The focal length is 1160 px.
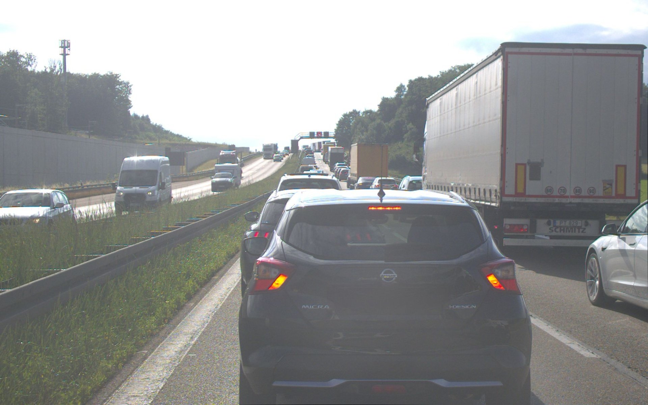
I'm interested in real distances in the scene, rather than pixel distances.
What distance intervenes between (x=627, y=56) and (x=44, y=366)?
15564 millimetres

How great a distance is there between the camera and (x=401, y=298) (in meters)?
6.55

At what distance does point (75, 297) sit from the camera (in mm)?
10097

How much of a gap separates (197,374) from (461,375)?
3.17 metres

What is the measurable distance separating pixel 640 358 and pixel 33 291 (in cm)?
518

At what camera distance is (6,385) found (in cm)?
697

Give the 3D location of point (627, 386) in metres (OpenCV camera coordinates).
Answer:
(2.32, 1.42, 8.77)

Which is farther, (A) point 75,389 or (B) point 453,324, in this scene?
(A) point 75,389

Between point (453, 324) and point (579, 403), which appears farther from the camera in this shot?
point (579, 403)

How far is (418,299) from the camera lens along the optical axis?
6.54m

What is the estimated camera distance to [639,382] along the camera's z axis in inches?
352

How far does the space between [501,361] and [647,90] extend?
49.4 ft

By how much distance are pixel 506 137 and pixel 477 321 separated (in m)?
14.8

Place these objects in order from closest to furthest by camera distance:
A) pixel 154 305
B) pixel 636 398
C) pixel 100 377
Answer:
pixel 636 398 < pixel 100 377 < pixel 154 305

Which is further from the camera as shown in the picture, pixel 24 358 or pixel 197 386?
pixel 197 386

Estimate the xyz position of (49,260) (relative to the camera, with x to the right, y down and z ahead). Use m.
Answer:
(-2.38, 0.54, 10.10)

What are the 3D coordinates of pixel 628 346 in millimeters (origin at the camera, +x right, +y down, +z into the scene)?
(2875, 1375, 10846)

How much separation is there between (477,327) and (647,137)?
1539 centimetres

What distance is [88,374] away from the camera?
8.49 m

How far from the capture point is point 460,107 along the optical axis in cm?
2920

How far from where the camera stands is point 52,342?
8.18m

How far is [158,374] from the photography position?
912 cm

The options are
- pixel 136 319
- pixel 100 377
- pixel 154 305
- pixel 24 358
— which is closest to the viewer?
pixel 24 358
